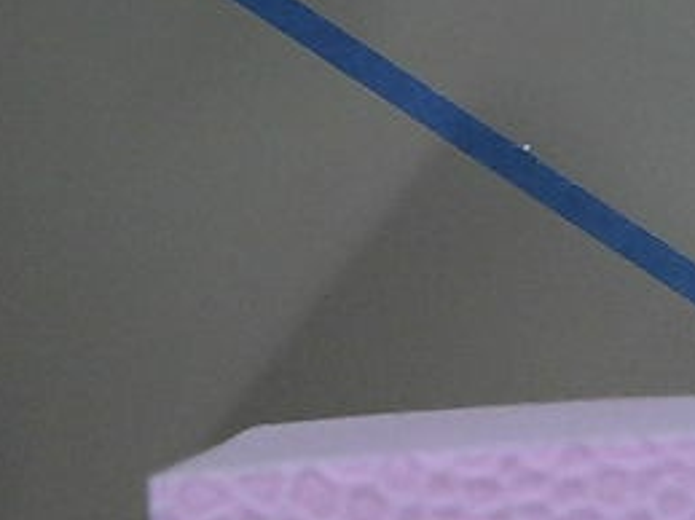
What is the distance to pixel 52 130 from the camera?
0.351 meters

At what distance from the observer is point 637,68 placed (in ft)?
1.163

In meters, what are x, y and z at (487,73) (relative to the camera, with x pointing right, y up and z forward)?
(0.040, 0.054, 0.354)

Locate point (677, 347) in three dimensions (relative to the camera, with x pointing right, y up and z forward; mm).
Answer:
(95, -25, 357)

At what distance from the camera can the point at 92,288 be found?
13.90 inches

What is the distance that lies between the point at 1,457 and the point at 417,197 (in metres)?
0.135

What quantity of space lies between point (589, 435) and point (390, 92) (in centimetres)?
21.1

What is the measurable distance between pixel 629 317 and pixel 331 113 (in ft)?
0.339

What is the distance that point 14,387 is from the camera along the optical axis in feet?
1.159

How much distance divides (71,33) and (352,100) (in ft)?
0.267

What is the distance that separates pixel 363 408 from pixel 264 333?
1.38 inches

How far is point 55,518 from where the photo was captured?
13.96 inches

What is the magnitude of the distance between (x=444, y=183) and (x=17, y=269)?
0.121 metres

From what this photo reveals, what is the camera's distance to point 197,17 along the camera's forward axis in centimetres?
35.1

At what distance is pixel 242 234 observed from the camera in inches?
13.92

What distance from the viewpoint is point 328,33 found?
35.2 centimetres

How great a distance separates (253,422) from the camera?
355mm

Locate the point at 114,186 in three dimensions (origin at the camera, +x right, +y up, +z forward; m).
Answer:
(-0.065, 0.021, 0.352)
